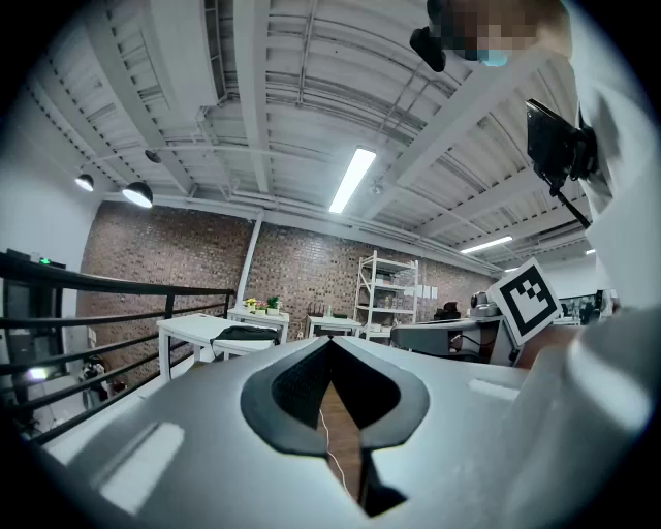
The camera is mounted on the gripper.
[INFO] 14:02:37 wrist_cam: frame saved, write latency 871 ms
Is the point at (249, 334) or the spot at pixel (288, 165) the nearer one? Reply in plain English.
Closer: the point at (249, 334)
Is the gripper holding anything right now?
No, there doesn't appear to be anything held between its jaws.
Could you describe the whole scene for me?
This is a wide fisheye view of a bright indoor space with a white beamed ceiling, a brick wall and white tables and shelves. Dark gripper jaws sit in the foreground, with a dark railing on the left. A person in light clothing is partly visible on the right, near a black-and-white square marker.
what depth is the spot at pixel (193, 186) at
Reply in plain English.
About 8.0ft.
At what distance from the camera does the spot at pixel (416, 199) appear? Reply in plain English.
It's roughly 8.3ft from the lens.
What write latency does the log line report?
871 ms
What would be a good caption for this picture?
A gripper's fisheye view of a bright room with a brick wall and a person leaning in at the right.
